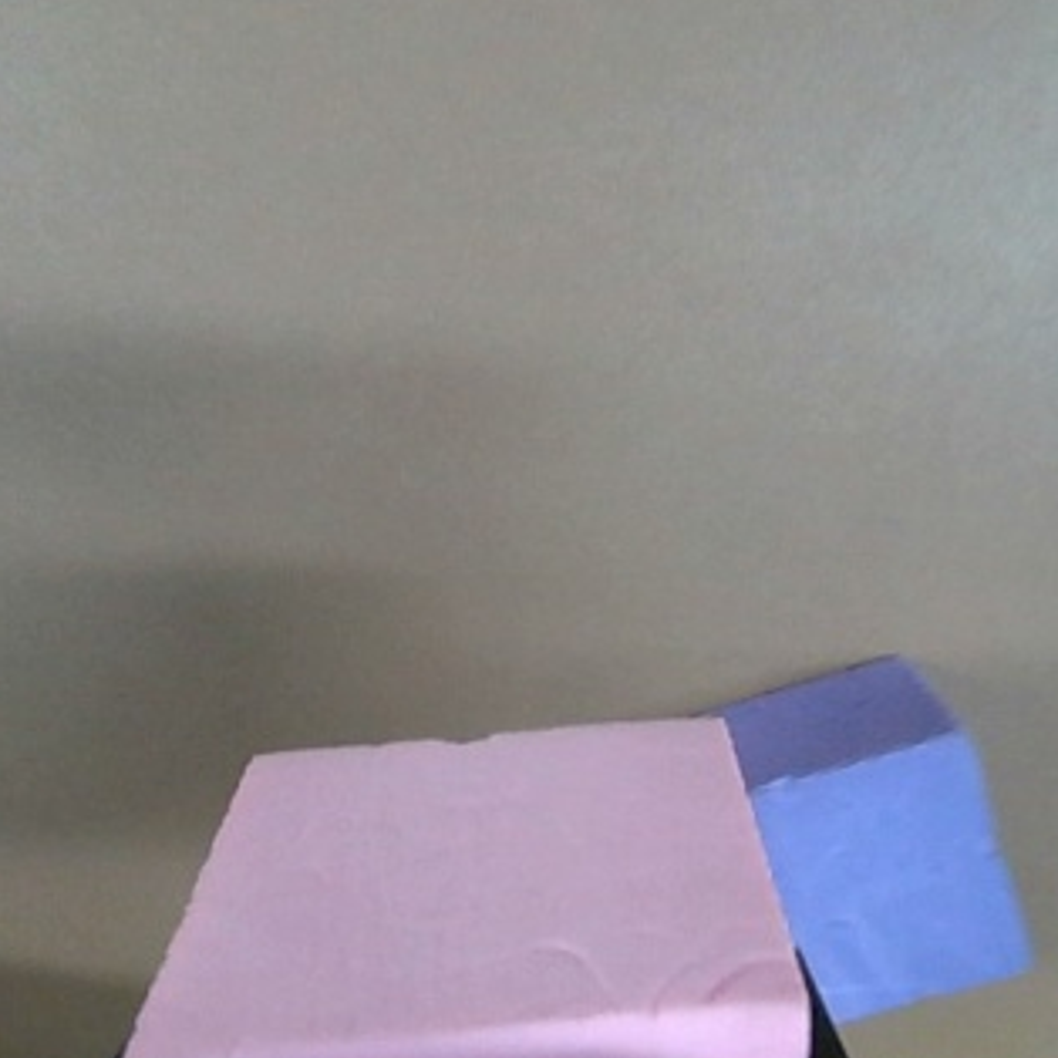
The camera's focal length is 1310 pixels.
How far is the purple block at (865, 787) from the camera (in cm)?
30.8
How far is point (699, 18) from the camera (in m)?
0.306
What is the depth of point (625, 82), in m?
0.309
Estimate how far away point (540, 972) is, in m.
0.118
